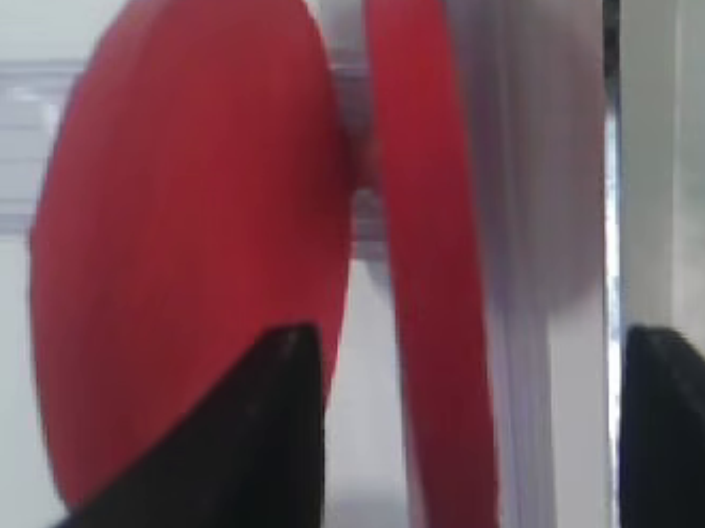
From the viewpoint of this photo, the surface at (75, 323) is 0.111 meters away.
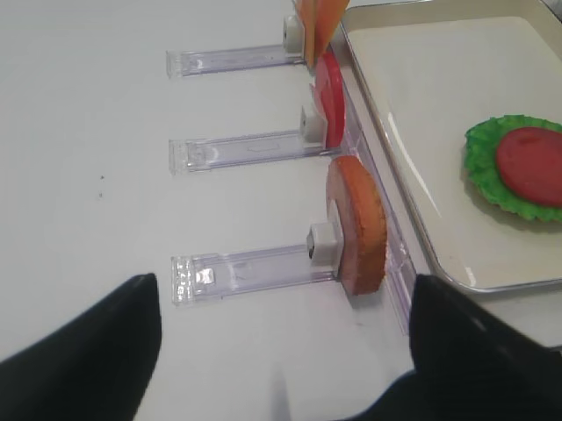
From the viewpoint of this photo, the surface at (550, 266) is 0.342 meters away.
